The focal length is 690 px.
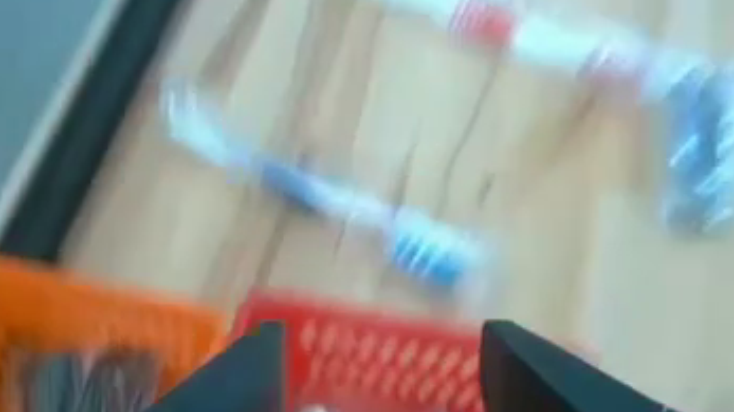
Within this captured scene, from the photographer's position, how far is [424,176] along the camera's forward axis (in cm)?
31.0

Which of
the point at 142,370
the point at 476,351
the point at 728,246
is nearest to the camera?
the point at 476,351

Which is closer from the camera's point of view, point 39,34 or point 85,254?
point 85,254

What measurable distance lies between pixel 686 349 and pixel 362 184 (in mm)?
147

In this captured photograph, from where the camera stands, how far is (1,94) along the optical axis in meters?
1.47

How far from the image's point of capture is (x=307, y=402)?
258 mm

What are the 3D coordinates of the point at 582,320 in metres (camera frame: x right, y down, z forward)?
(0.084, 0.045, 0.272)

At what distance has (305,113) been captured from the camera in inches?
13.13

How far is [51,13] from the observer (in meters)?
1.57

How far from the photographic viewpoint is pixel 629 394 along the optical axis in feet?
0.26

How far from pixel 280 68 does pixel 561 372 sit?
0.941ft

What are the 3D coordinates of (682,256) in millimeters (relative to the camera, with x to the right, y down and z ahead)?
(127, 21, 281)

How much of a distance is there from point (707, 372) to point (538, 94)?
14.1cm

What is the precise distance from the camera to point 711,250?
0.28 meters

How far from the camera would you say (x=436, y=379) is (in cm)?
23.9

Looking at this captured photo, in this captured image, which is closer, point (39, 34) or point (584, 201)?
point (584, 201)

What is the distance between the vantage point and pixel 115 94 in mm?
335

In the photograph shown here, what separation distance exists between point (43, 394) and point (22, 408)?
0.039ft

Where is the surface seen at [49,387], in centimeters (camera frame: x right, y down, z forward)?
(-12.7, 7.3, 26.4)

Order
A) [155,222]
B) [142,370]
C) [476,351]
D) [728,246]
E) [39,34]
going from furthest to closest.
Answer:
[39,34] → [155,222] → [728,246] → [142,370] → [476,351]

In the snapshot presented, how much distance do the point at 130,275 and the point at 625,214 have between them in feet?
0.71

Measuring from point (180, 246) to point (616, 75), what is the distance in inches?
8.49
